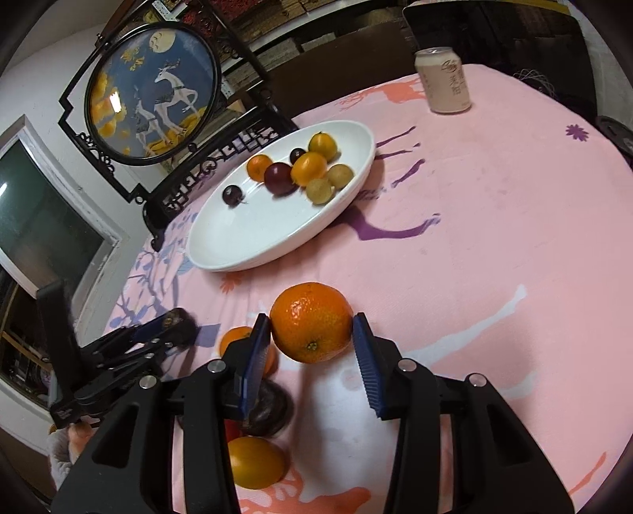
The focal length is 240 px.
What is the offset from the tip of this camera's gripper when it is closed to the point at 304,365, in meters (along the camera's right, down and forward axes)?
(-0.007, 0.034, 0.020)

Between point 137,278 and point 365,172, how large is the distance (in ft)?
1.663

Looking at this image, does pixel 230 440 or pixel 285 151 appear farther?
pixel 285 151

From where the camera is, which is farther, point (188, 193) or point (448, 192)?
point (188, 193)

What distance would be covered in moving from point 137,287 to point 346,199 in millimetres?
461

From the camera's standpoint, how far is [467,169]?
176 mm

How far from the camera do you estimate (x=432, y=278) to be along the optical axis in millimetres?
142

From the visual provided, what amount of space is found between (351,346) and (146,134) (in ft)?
1.674

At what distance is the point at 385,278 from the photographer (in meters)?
0.161

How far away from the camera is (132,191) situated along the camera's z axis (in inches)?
16.69

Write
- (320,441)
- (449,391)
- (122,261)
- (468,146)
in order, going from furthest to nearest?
(122,261), (468,146), (320,441), (449,391)

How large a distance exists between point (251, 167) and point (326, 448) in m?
0.329

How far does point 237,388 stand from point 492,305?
0.136 metres

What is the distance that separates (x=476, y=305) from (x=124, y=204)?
1530 millimetres

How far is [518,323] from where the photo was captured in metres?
0.095

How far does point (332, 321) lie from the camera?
0.391ft

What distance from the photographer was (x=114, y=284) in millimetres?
974

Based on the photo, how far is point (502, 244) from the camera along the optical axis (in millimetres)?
125

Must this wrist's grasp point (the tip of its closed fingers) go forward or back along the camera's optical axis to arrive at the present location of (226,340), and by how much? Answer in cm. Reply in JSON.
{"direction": "forward", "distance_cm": 2.2}

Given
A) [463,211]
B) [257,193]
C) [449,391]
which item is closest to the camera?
[449,391]

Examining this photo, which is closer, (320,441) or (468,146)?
(320,441)

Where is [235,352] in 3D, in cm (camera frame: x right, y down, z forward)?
(-3.1, 3.8, 8.9)

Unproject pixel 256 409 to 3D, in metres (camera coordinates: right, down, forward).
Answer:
(-0.034, 0.091, 0.123)

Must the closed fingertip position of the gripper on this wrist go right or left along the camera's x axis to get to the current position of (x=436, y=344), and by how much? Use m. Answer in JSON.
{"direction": "right", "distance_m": 0.067}

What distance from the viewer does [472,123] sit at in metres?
0.210

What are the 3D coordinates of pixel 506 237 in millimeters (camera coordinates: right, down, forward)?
(130, -14, 125)

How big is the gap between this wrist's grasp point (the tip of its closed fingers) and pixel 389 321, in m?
0.048
